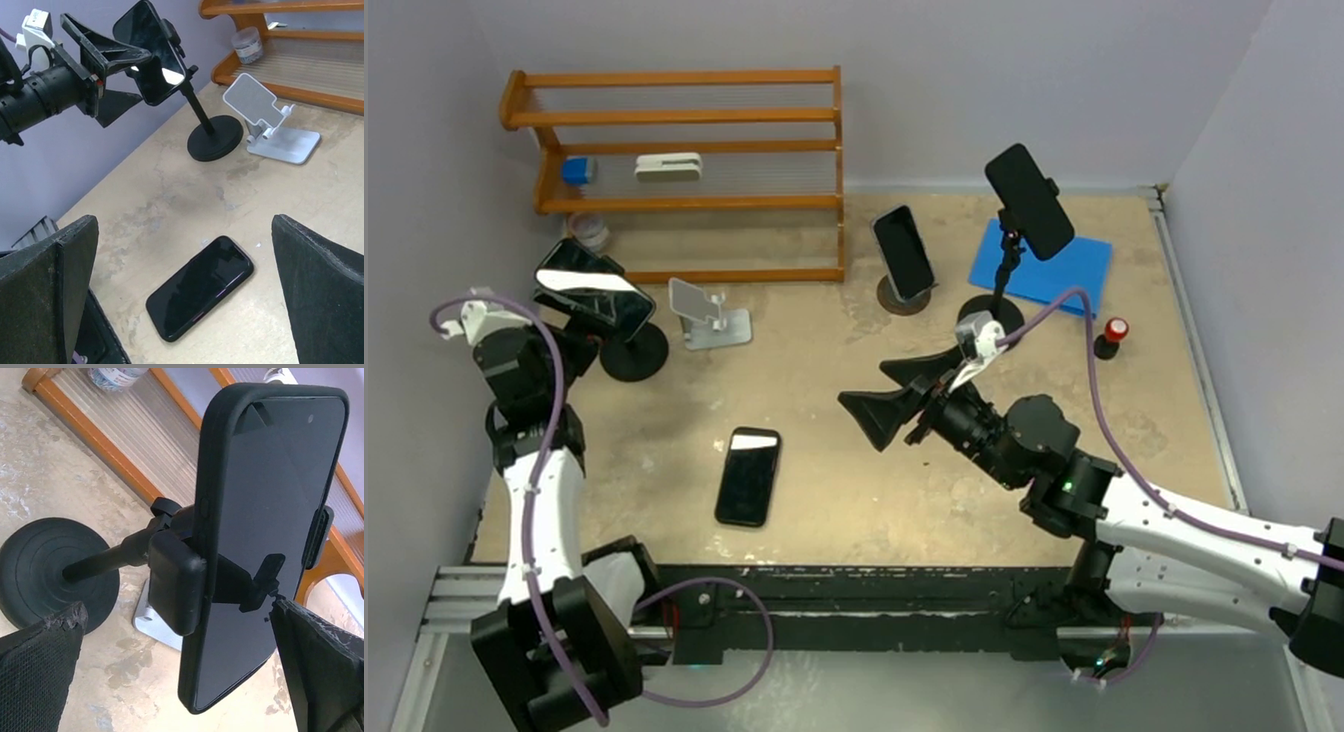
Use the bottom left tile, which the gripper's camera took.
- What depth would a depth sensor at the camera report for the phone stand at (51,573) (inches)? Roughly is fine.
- 11 inches
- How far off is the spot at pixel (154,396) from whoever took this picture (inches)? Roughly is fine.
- 18 inches
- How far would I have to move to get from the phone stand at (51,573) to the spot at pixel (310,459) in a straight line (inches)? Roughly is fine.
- 9 inches
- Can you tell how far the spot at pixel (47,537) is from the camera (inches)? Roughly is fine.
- 11 inches
